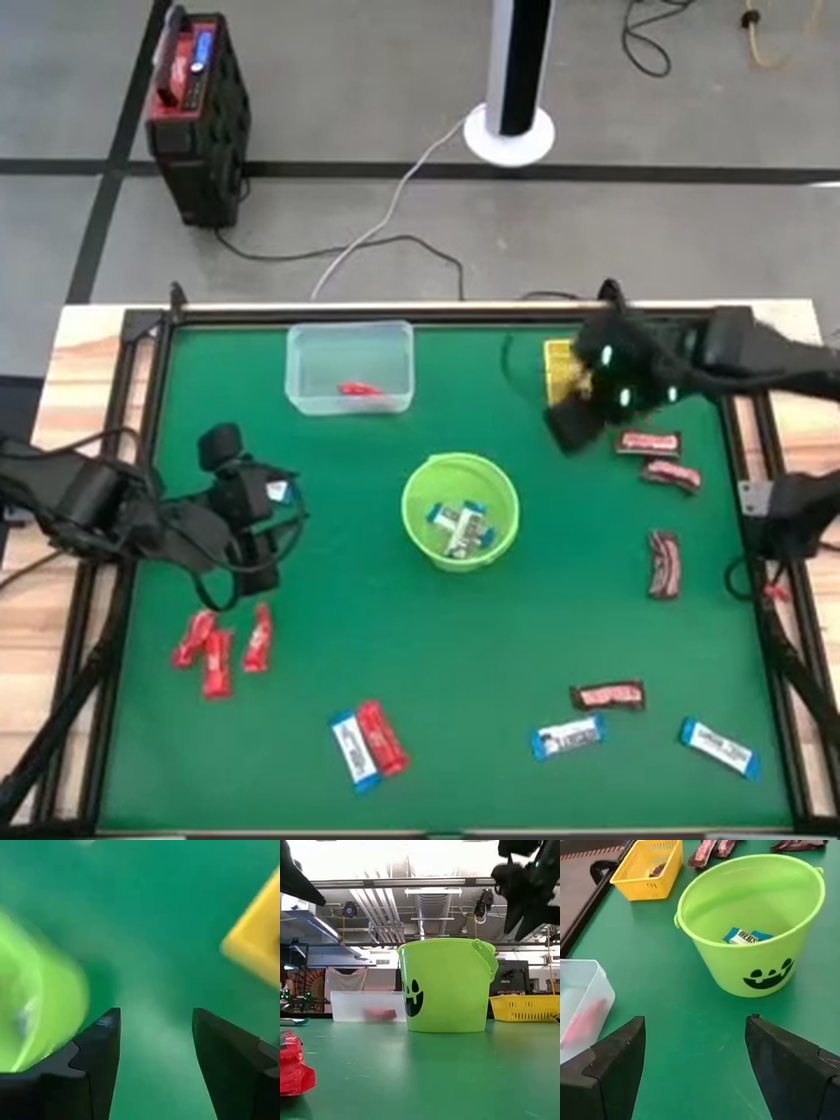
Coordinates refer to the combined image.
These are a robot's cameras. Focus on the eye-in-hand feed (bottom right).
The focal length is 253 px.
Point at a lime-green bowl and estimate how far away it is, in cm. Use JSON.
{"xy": [753, 925], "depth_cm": 36.2}
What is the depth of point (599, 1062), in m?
0.07
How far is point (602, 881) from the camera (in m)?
0.58
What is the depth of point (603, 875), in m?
0.62
